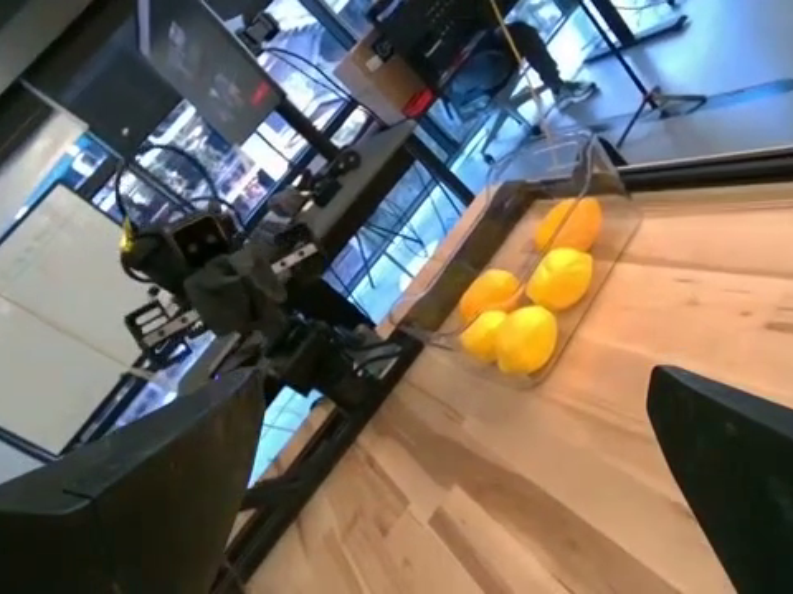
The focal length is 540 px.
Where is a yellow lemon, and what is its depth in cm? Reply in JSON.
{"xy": [559, 282], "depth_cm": 51.8}
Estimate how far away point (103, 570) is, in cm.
6.0
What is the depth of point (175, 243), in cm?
48.6
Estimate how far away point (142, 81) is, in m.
3.016
